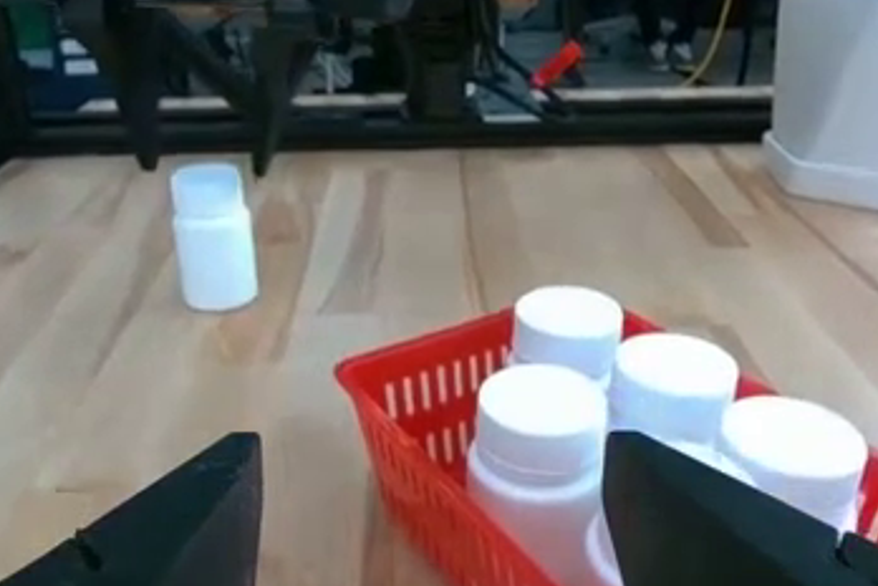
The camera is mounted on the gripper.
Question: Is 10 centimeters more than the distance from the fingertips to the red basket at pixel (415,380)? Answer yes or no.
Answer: no

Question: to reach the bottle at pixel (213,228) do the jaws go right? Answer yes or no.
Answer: no

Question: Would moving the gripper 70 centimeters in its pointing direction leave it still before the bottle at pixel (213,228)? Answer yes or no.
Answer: no

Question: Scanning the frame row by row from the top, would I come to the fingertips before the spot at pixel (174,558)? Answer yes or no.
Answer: yes

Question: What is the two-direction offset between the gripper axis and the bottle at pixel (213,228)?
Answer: 9.2 centimeters left, 4.0 centimeters down

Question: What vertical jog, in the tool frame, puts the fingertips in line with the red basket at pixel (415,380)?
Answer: 6.1 centimeters down

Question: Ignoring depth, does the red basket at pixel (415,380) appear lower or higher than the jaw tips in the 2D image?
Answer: higher

